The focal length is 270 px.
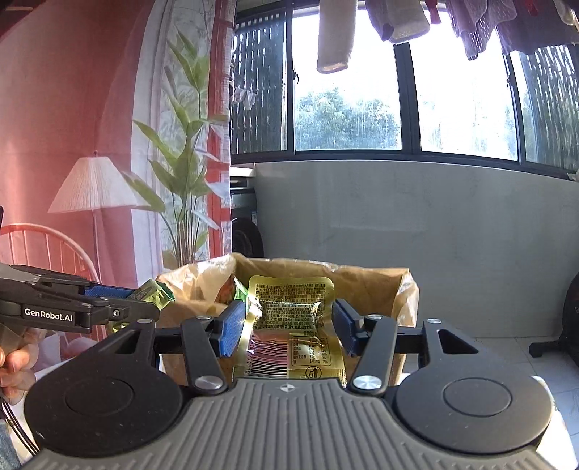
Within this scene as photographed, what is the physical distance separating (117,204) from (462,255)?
150.0 cm

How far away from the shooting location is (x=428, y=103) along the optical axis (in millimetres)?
1274

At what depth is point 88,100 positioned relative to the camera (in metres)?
0.421

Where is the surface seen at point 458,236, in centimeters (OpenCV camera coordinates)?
(89.4, -1.3, 121.2)

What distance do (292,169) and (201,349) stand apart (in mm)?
1484

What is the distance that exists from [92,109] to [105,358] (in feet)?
2.070

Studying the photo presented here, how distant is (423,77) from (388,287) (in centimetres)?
151.4

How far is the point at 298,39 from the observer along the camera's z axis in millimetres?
1447

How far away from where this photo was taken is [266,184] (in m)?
1.565

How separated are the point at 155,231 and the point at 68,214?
25.5cm

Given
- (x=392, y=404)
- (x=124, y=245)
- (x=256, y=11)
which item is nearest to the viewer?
(x=392, y=404)

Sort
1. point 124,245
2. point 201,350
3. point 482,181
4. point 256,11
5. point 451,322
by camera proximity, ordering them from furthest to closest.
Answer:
point 256,11 → point 451,322 → point 482,181 → point 124,245 → point 201,350

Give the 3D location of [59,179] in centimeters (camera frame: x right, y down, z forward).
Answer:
(-47.2, -12.3, 39.9)

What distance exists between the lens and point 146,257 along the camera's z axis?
635 millimetres

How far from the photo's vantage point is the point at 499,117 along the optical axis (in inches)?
43.77

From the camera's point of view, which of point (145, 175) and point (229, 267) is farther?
point (145, 175)

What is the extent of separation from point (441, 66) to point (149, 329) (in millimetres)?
1817

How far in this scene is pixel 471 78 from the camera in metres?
1.125

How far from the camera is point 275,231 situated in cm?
158.6

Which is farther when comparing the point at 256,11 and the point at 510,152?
the point at 256,11

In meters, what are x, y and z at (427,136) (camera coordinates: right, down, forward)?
(0.801, -0.589, 1.321)

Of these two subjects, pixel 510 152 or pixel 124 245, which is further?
pixel 510 152

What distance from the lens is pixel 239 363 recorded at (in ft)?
0.363
